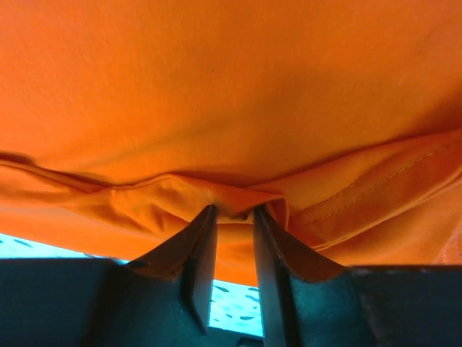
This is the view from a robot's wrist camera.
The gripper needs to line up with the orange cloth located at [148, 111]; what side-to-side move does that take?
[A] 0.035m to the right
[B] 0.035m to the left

[B] 0.035m to the left

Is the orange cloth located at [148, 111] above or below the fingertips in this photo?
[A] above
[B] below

[A] above

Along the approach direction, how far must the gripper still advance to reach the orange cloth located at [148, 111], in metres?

0.014m.

